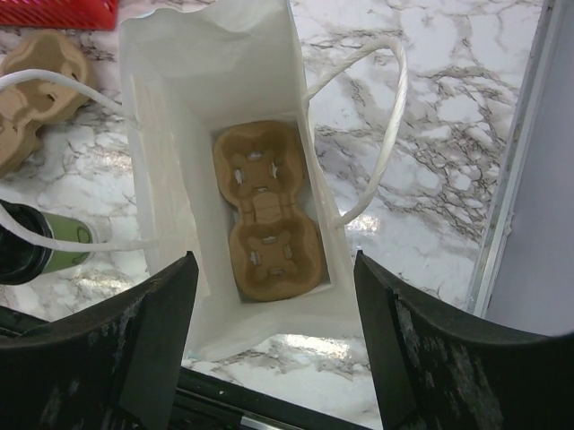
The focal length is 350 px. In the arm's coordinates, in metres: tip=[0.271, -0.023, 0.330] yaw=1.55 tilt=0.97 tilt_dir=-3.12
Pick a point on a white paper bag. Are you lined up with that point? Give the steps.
White paper bag: at (208, 71)
Spot straight below the gripper: (298, 254)
Offset right in the image ~ -0.063 m
Offset up in the image ~ 0.148 m
Image right, in the arm's axes = (cos(yaw), sin(yaw)) = (cos(1.55), sin(1.55)) = (0.021, 1.000)
Image up, in the arm's axes = (-sin(yaw), cos(yaw)) = (-1.000, 0.021)
Move = offset right * image right + offset up * image up = -0.063 * (0.021, 1.000) + 0.148 * (-1.000, 0.021) = (-0.149, -0.060) m
Target = tip + move = (0.271, -0.023) + (-0.149, -0.060) = (0.122, -0.083) m
Length of the move = sqrt((-0.149)**2 + (-0.060)**2) = 0.161 m
Lined up (within 0.02 m)? 0.161 >= 0.02, so no
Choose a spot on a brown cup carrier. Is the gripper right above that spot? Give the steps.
Brown cup carrier: at (275, 251)
Spot straight below the gripper: (298, 254)
Offset right in the image ~ -0.029 m
Offset up in the image ~ 0.004 m
Image right, in the arm's axes = (cos(yaw), sin(yaw)) = (cos(1.55), sin(1.55)) = (0.021, 1.000)
Image up, in the arm's axes = (-sin(yaw), cos(yaw)) = (-1.000, 0.021)
Move = offset right * image right + offset up * image up = -0.029 * (0.021, 1.000) + 0.004 * (-1.000, 0.021) = (-0.005, -0.029) m
Target = tip + move = (0.271, -0.023) + (-0.005, -0.029) = (0.266, -0.052) m
Length of the move = sqrt((-0.005)**2 + (-0.029)**2) = 0.029 m
Lined up (within 0.02 m)? 0.029 >= 0.02, so no
